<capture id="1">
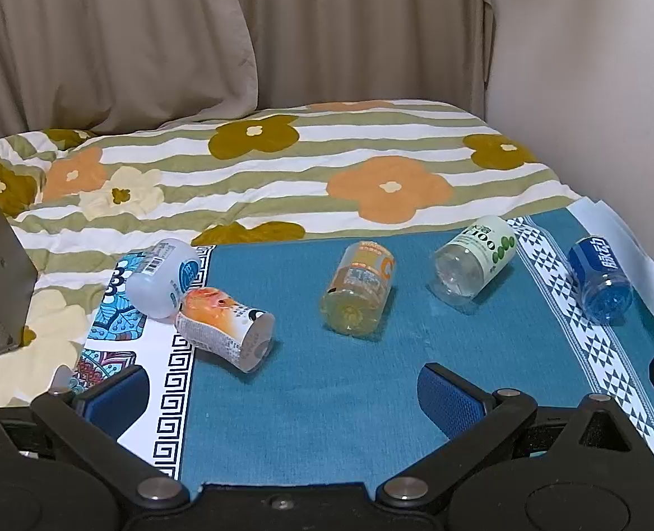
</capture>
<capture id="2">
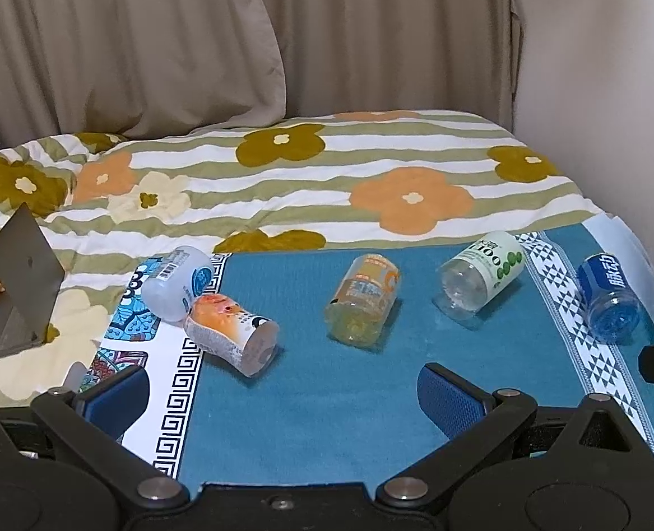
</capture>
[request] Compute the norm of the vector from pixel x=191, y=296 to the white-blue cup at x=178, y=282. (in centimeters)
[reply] ~2.2cm.
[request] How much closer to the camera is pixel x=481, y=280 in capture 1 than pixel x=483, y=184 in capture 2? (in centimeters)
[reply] 59.0cm.
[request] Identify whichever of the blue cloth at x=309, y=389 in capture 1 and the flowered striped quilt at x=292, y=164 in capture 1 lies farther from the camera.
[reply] The flowered striped quilt.
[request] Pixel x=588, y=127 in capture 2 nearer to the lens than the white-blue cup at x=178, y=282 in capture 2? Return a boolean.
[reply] False
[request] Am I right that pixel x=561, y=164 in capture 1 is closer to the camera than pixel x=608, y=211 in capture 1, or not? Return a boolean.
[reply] False
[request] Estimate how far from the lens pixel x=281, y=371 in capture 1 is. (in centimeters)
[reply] ~38.2cm.
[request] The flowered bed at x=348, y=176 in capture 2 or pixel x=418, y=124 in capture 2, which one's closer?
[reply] The flowered bed at x=348, y=176 in capture 2.
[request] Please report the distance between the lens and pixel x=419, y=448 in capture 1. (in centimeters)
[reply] ~31.9cm.
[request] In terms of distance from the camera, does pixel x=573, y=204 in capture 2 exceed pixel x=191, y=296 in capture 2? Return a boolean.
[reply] True
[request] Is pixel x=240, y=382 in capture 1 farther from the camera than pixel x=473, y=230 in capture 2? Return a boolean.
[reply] False
